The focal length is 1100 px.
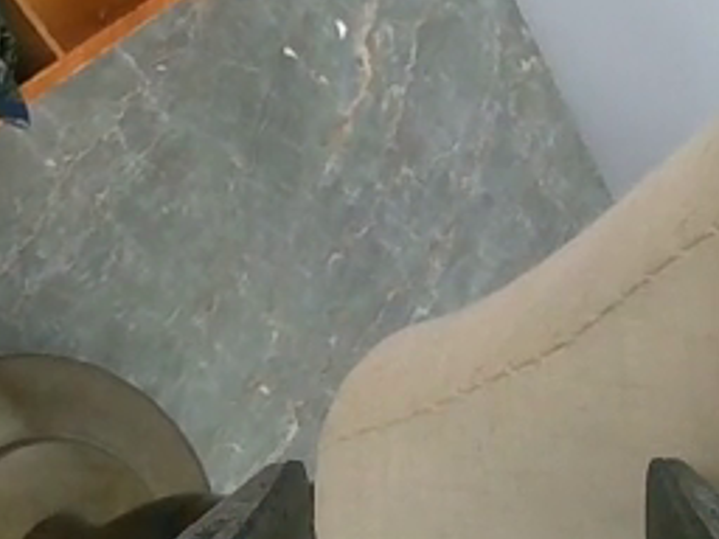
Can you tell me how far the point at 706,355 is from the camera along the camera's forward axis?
14.9 cm

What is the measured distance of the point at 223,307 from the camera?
1.658ft

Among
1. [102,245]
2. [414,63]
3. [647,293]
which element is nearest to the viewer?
[647,293]

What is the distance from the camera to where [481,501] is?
0.604ft

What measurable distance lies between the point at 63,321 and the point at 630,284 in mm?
323

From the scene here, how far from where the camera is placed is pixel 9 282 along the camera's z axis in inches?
17.07

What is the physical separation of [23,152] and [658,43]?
45.5cm

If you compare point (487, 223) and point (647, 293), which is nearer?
point (647, 293)

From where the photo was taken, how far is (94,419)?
0.418 meters

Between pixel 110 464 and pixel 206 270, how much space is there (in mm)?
116

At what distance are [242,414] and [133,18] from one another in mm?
175

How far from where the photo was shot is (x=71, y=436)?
0.408 m

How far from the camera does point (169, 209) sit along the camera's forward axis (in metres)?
0.497

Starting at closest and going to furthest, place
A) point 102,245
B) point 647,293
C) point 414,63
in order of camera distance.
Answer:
point 647,293 → point 102,245 → point 414,63

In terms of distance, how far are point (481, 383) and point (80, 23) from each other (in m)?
0.341

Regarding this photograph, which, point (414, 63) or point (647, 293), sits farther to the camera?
point (414, 63)

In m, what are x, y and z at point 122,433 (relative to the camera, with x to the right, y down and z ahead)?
(-0.088, 0.063, 0.424)

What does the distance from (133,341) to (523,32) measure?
0.401 meters

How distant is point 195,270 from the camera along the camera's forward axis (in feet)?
1.639

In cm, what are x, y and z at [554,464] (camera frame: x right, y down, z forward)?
(3.1, 3.1, 17.2)

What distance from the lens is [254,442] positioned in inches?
19.66

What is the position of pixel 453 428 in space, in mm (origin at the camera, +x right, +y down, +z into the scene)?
(17, 28, 190)
